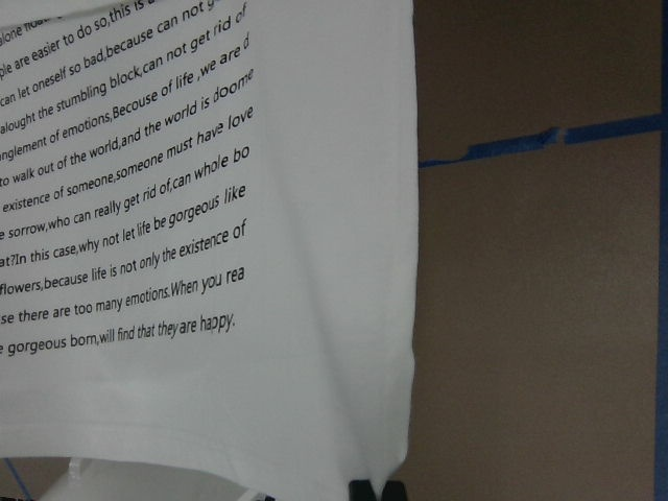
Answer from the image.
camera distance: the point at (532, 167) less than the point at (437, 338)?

yep

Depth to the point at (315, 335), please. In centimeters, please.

21.4

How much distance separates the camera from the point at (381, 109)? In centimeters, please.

21.9

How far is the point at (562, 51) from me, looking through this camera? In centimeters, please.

29.3

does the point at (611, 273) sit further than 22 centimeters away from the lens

yep

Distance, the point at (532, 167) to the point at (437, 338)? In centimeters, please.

15.2

